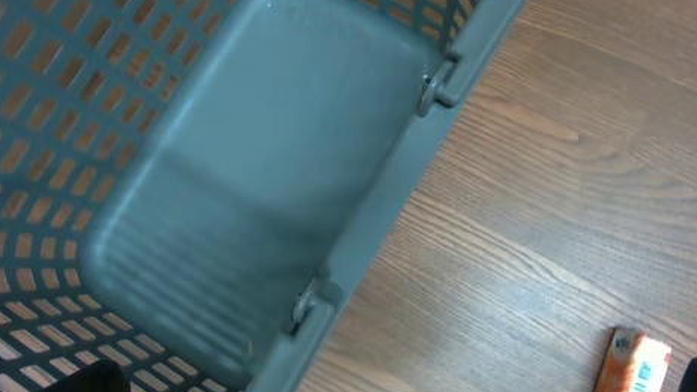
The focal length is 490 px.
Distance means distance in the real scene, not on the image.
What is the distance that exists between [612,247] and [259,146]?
0.343 metres

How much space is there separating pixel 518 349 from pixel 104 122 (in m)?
0.412

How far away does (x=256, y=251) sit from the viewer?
46.0 centimetres

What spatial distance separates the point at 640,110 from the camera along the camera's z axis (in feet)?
1.464

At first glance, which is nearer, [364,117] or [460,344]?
[460,344]

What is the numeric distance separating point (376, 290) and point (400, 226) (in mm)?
64

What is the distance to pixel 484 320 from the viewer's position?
43.1 cm

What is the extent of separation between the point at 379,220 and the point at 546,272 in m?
0.299

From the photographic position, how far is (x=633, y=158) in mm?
439

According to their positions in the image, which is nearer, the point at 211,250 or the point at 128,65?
the point at 128,65

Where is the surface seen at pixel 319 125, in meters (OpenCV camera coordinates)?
(-0.027, -0.067, 0.473)

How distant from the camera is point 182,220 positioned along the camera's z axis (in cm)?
47.6

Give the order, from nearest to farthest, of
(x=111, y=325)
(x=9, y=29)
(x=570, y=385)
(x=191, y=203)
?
(x=9, y=29), (x=570, y=385), (x=111, y=325), (x=191, y=203)

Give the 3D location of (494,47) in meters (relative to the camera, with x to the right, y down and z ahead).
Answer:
(0.059, -0.059, 0.193)

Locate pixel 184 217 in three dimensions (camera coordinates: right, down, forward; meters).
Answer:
(-0.155, 0.021, 0.476)

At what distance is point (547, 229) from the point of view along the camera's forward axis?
43.8 cm

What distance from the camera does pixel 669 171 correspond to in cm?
43.1

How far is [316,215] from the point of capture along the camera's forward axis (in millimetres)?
457

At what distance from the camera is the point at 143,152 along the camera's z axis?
0.483m

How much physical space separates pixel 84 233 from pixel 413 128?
1.285ft

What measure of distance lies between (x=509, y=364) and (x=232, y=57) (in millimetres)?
393

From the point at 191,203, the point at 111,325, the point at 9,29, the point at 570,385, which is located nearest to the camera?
the point at 9,29

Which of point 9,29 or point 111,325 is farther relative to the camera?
point 111,325
